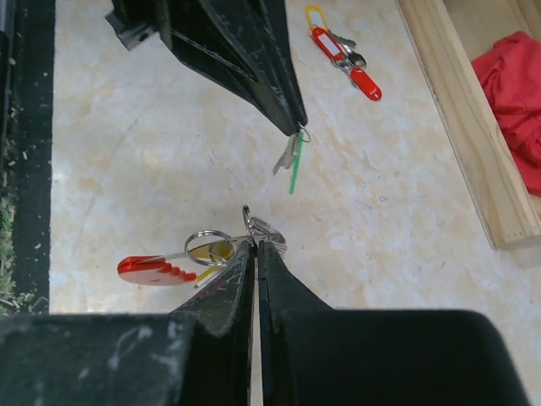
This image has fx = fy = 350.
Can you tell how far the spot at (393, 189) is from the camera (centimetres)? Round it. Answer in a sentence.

The depth of the spot at (393, 189) is 38 centimetres.

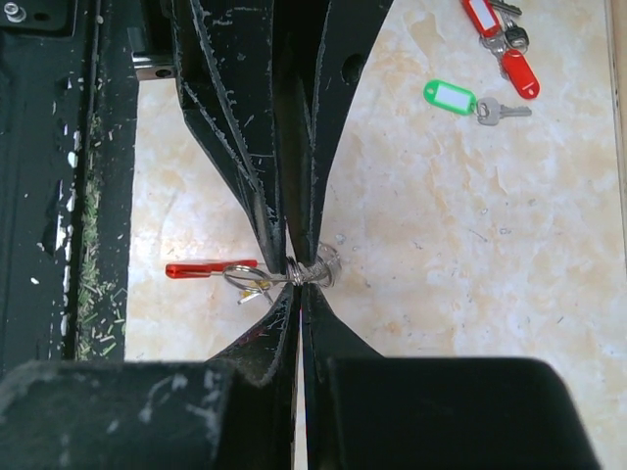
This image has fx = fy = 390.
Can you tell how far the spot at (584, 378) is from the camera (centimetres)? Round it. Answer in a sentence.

The depth of the spot at (584, 378) is 33 centimetres.

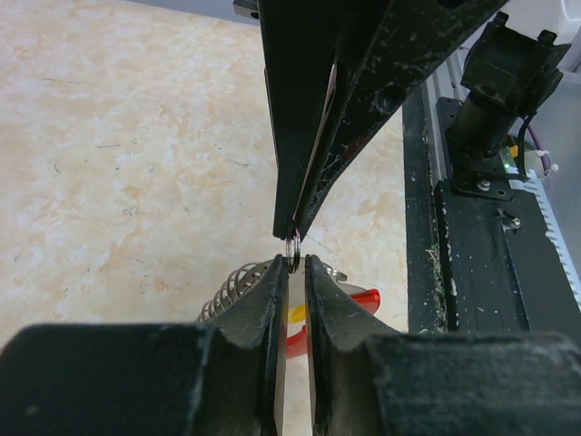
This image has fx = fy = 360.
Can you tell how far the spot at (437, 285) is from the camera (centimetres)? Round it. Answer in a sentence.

The depth of the spot at (437, 285) is 34 centimetres.

